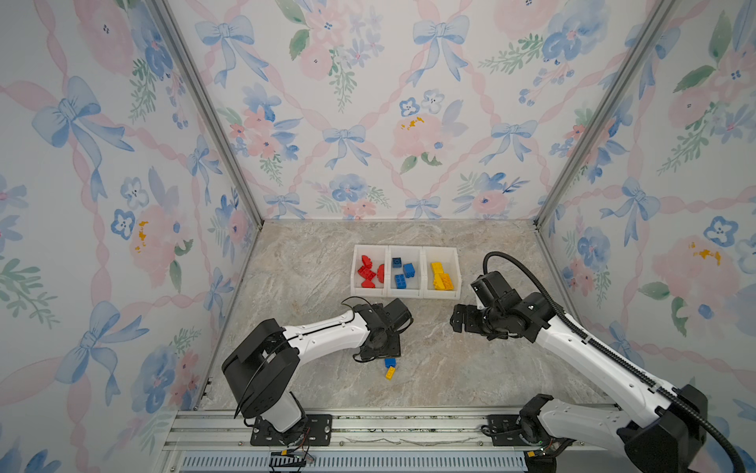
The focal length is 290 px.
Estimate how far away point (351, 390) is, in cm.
82.0
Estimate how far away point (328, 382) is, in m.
0.834
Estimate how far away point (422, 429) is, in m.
0.769
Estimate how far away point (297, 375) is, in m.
0.844
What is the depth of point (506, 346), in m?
0.904
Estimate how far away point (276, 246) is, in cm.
115.2
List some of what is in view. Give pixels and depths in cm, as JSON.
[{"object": "blue lego brick", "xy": [409, 269], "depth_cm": 105.2}, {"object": "yellow long lego brick", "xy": [438, 285], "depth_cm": 100.4}, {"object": "long red lego brick", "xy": [365, 270], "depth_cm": 105.1}, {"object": "blue lego brick", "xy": [401, 283], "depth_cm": 101.8}, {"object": "small red lego brick", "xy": [368, 283], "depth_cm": 103.2}, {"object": "yellow curved lego brick", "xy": [448, 285], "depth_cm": 101.1}]
